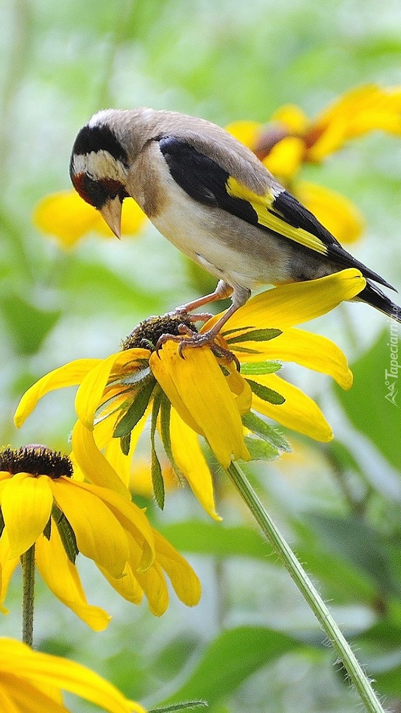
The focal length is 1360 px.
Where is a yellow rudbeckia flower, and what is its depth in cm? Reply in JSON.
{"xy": [202, 386], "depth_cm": 38.9}
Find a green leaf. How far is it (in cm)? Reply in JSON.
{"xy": [233, 661], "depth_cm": 47.6}
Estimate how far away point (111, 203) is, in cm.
46.0
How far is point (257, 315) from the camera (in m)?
0.412
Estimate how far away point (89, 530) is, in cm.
36.6
